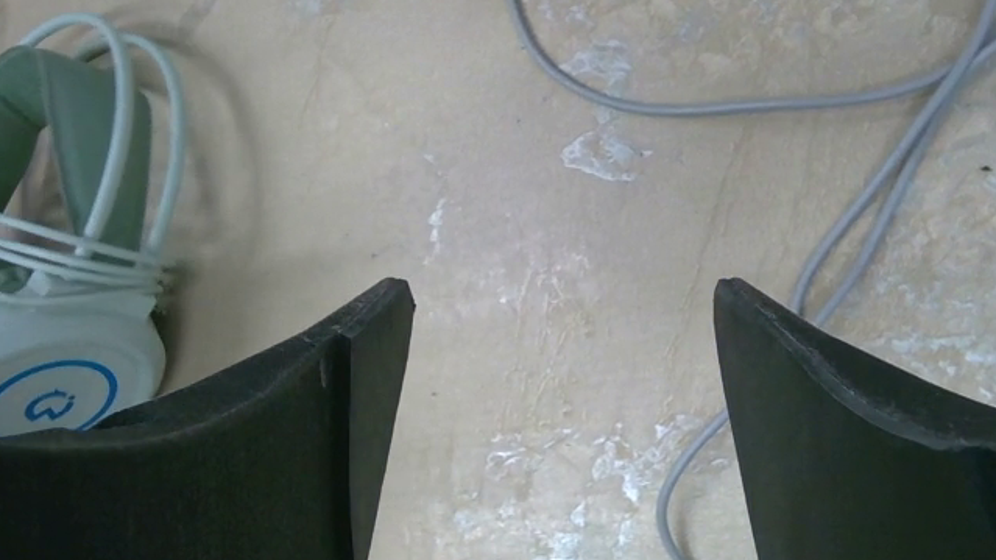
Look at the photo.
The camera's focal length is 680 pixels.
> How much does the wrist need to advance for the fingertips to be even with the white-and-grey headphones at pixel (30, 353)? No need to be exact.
That'd be 5 centimetres.
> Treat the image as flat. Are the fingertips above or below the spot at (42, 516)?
The fingertips appear above the spot at (42, 516) in the image.
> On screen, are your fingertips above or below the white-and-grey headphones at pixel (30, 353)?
The fingertips appear above the white-and-grey headphones at pixel (30, 353) in the photo.
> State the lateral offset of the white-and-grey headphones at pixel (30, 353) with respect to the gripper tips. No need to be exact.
Should be 23 centimetres left.
